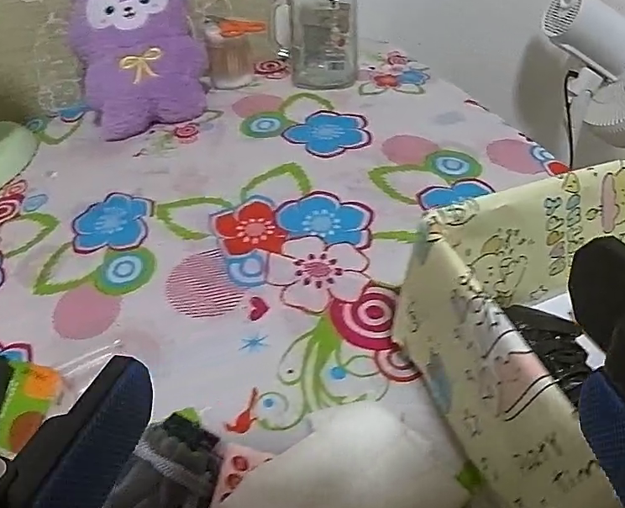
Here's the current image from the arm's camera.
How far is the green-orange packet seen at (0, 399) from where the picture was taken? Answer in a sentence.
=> I'd say 0.232 m.
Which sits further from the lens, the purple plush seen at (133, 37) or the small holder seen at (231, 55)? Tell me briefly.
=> The small holder, by depth.
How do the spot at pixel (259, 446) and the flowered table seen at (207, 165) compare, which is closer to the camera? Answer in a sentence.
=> The spot at pixel (259, 446) is in front.
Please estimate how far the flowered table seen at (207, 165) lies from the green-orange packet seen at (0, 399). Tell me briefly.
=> About 0.284 m.
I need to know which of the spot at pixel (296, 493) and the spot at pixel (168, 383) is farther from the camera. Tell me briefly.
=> the spot at pixel (168, 383)
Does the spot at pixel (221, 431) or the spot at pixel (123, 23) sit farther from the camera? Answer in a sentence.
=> The spot at pixel (123, 23) is deeper.
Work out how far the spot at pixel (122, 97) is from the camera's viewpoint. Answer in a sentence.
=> I'd say 0.487 m.
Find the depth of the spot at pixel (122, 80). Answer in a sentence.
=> It's roughly 0.482 m from the lens.
